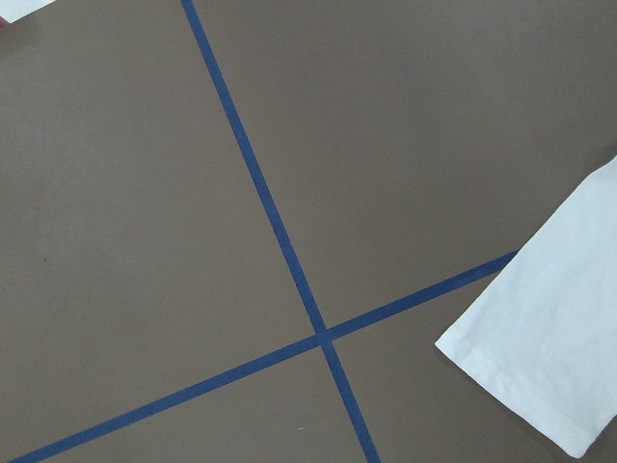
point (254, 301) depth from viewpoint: 38 centimetres
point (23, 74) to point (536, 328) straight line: 52 centimetres
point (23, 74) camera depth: 43 centimetres
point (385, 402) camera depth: 36 centimetres
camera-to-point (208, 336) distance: 38 centimetres
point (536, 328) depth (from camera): 35 centimetres
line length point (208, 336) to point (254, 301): 5 centimetres
